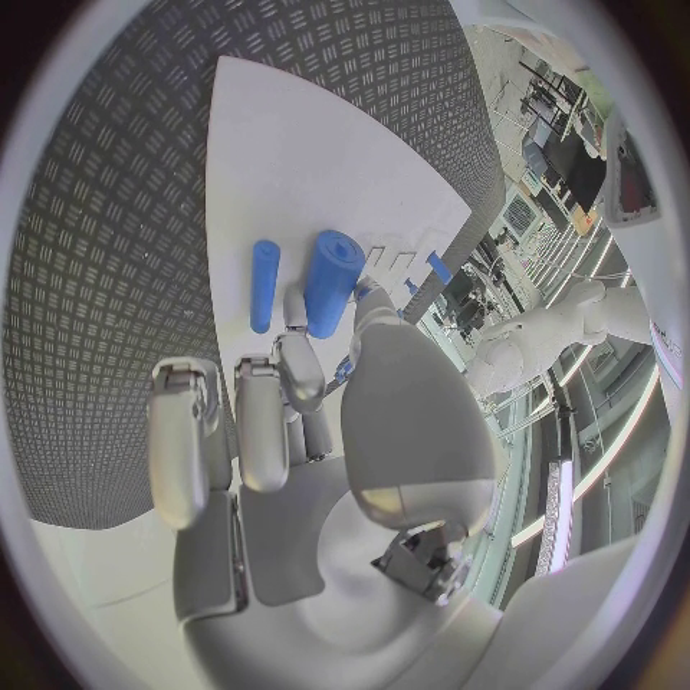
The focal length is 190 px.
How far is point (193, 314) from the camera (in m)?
0.10
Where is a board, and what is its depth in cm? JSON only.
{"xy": [316, 160], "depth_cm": 8.0}
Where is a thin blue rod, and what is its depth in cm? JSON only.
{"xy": [265, 282], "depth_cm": 9.6}
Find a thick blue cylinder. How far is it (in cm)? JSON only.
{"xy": [332, 281], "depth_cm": 11.7}
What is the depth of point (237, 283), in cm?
10.2
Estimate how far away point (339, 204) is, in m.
0.11
